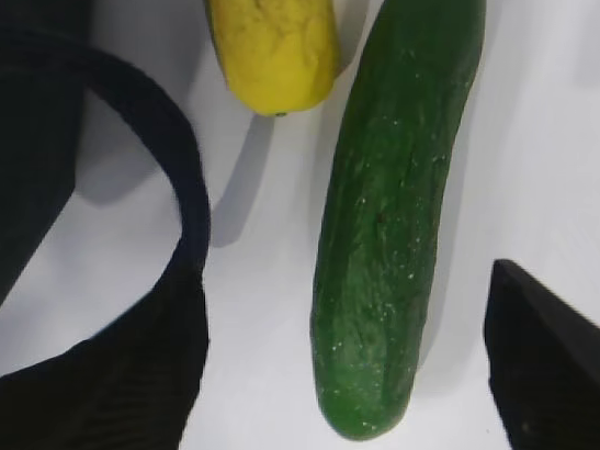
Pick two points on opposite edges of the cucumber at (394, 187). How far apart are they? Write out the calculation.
True size ≈ 3.9 cm
Edges: (331, 174), (442, 197)
Size in pixels = √((442 - 331)² + (197 - 174)²) = 113 px
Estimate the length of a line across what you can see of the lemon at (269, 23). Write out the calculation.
True size ≈ 4.6 cm
Edges: (212, 32), (332, 15)
Size in pixels = √((332 - 212)² + (32 - 15)²) = 121 px
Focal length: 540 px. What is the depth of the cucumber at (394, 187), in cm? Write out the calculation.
Distance from the camera = focal length · true size / size in pixels = 540 · 3.9 / 113 = 18.6 cm
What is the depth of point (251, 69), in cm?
18.8
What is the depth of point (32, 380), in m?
0.076
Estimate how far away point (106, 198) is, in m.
0.268
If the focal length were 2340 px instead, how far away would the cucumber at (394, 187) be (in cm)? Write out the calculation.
Distance from the camera = focal length · true size / size in pixels = 2340 · 3.9 / 113 = 80.8 cm
